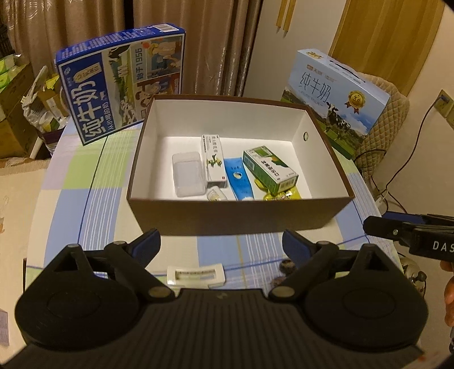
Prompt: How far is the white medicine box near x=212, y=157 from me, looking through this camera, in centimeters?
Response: 42.2 centimeters

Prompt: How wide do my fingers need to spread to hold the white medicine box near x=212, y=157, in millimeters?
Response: 39 millimeters

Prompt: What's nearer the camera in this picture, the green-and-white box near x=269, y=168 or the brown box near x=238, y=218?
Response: the brown box

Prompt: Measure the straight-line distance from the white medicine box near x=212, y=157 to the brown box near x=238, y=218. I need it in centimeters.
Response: 16.3 centimeters

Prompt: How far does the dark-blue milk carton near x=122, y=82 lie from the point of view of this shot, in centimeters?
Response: 37.9 centimeters

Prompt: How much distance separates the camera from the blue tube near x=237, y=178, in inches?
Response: 16.5 inches

